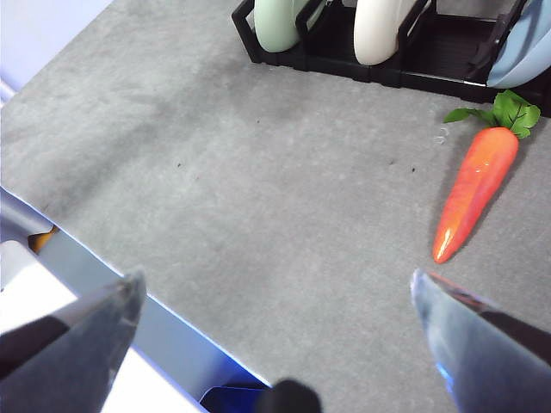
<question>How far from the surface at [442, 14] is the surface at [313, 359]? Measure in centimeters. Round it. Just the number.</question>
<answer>44</answer>
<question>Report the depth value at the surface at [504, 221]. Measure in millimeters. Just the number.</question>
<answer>355</answer>
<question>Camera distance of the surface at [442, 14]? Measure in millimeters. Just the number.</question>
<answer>486</answer>
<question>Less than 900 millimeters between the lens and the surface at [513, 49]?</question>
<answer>yep</answer>
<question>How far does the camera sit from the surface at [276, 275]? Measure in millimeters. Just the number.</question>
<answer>396</answer>
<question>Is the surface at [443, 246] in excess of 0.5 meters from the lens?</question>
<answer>nope</answer>
